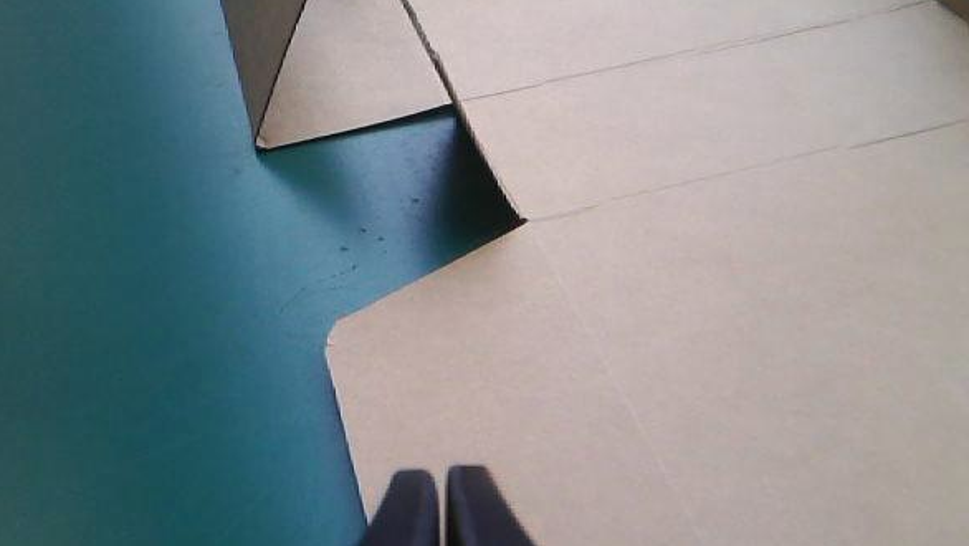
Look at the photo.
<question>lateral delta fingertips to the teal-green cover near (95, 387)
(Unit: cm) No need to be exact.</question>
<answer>Approximately 13 cm to the left.</answer>
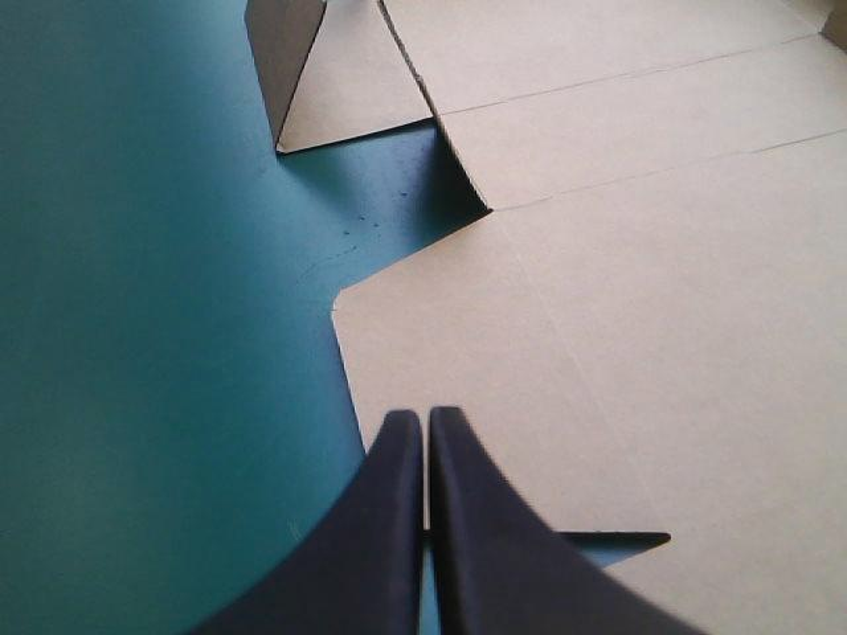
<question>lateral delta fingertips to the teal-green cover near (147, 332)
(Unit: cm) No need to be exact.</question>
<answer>Approximately 13 cm to the left.</answer>
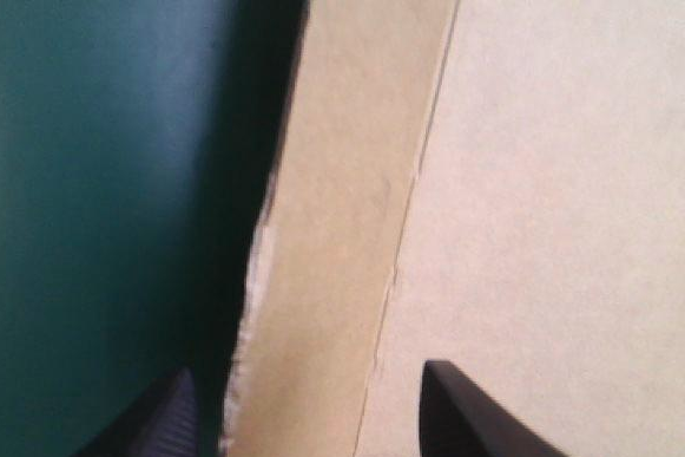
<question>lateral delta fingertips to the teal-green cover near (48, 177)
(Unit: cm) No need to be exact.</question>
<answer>Approximately 8 cm to the left.</answer>
